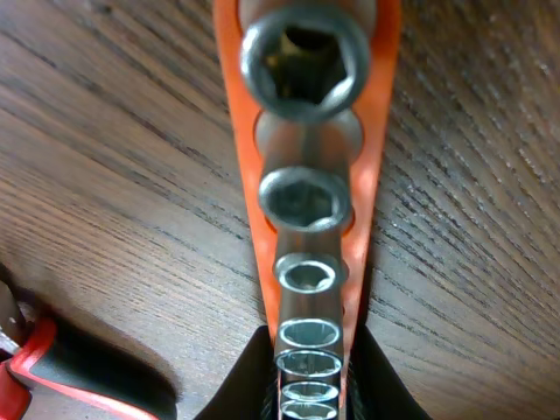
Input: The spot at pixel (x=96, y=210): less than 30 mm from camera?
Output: No.
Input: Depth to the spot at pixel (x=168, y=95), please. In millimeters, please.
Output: 53 mm.
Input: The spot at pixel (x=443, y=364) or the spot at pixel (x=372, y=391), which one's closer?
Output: The spot at pixel (x=372, y=391).
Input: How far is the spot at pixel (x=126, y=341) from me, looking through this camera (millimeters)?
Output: 116 mm.
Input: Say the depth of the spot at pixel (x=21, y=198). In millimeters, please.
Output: 73 mm.
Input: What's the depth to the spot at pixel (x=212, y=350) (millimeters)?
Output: 115 mm.
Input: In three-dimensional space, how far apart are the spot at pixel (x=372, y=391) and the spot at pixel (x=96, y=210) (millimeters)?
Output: 58 mm.
